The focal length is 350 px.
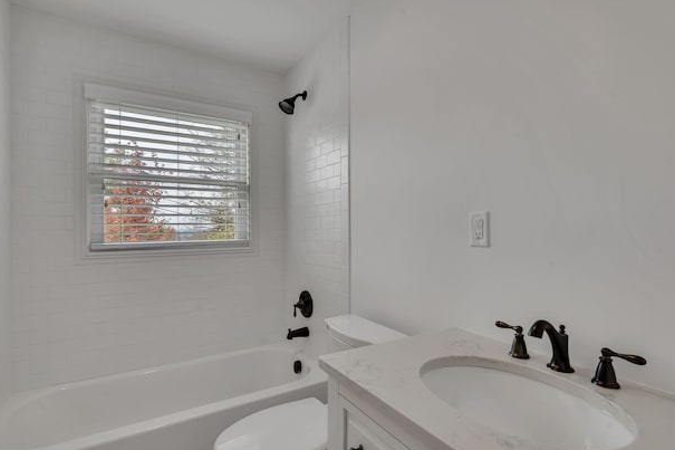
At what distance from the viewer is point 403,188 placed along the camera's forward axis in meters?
1.65

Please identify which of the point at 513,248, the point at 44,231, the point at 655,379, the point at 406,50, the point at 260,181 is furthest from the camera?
the point at 260,181

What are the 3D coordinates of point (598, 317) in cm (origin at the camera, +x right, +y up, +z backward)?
(71, -25, -96)

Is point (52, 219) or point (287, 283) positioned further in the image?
point (287, 283)

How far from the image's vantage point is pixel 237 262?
2.65m

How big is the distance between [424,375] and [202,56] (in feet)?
8.33

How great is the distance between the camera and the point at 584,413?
82cm

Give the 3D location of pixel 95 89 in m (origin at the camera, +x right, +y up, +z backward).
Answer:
(-1.47, 0.82, -2.17)

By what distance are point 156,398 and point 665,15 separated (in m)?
2.86

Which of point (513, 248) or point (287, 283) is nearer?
point (513, 248)

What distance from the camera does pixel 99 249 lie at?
7.22 ft

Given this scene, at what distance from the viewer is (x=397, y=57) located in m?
1.69

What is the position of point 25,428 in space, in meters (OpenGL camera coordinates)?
(-1.58, -1.03, -1.81)

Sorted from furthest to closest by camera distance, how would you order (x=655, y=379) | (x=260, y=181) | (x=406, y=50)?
1. (x=260, y=181)
2. (x=406, y=50)
3. (x=655, y=379)

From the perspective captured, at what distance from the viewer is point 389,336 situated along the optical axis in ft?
5.14

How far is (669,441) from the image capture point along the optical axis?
0.63 metres

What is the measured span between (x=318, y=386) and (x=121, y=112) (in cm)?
208

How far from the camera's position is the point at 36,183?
79.9 inches

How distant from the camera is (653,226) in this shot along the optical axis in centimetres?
85

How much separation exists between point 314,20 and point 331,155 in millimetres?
805

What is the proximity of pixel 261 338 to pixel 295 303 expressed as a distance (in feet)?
1.30

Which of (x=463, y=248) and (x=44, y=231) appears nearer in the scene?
(x=463, y=248)

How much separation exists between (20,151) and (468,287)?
2.43 metres
